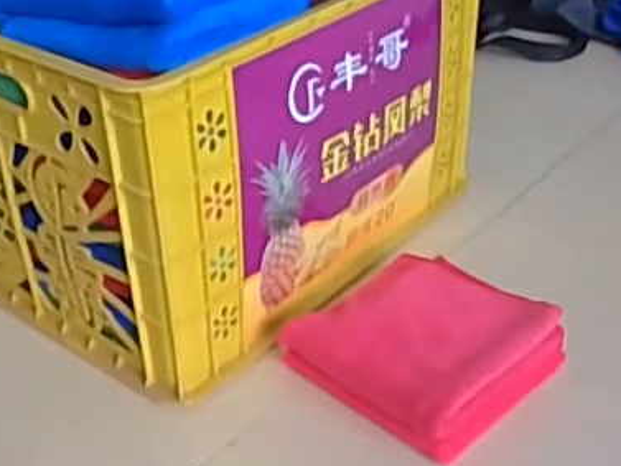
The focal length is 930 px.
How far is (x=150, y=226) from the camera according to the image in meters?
0.692

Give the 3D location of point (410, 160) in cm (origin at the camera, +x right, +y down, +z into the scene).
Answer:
(10.5, -7.5, 96.6)

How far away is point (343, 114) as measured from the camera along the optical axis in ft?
2.692

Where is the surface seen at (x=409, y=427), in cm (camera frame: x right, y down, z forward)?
(7.5, 14.6, 71.5)

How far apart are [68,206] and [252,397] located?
21.9 cm

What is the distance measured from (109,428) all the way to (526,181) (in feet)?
2.048

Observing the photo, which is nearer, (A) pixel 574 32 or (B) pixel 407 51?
(B) pixel 407 51

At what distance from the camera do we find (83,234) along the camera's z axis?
2.508ft

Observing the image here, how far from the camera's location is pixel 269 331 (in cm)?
85.6

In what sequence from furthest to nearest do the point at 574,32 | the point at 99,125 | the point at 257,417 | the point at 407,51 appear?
the point at 574,32
the point at 407,51
the point at 257,417
the point at 99,125

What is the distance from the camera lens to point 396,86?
2.912 feet

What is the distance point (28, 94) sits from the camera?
0.716 meters

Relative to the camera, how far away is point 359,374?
0.761m

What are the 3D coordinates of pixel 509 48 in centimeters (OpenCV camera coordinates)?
(33.0, -30.5, 151.8)

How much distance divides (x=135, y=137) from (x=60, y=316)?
0.912 ft

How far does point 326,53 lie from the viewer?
77.3cm

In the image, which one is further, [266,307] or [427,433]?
[266,307]

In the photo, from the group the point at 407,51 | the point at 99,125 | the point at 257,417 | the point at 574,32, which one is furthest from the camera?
the point at 574,32

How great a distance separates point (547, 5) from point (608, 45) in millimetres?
159

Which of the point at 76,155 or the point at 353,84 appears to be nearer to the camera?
the point at 76,155

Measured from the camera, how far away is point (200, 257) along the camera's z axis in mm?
735

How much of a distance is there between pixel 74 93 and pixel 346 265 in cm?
36.1

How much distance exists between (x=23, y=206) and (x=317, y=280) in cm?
27.8
